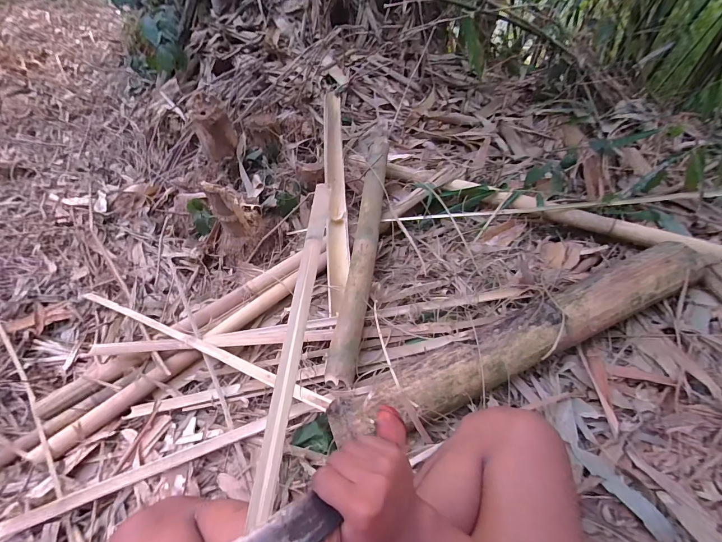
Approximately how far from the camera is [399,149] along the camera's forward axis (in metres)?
1.241

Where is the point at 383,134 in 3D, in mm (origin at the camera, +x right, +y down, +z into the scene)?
(85, -523, 1257)

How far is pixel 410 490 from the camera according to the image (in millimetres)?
325

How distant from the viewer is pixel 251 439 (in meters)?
0.689

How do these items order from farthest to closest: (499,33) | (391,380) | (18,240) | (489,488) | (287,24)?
(499,33) → (287,24) → (18,240) → (391,380) → (489,488)

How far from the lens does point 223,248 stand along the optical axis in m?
1.051

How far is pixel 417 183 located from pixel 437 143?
10.66 inches

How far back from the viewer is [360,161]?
48.43 inches

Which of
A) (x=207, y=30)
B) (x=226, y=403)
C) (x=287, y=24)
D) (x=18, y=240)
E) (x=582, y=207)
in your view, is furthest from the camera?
(x=207, y=30)

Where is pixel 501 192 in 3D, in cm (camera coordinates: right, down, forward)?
(42.0, -23.5, 97.7)

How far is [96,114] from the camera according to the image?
2057mm

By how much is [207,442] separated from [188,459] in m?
0.041

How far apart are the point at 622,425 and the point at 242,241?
101.0 centimetres

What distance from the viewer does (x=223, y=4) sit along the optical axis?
1.682 m

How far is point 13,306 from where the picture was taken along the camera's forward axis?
3.231 feet

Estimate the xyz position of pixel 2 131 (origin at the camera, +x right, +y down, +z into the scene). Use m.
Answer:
(-2.032, -0.793, 1.861)

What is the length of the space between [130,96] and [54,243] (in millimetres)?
1379

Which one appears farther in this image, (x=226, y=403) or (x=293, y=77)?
(x=293, y=77)

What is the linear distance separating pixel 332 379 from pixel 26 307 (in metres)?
1.011

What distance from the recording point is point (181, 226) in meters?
1.204

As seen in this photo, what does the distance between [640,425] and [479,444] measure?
14.56 inches

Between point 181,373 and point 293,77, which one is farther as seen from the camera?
point 293,77

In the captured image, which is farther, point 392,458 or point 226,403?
point 226,403
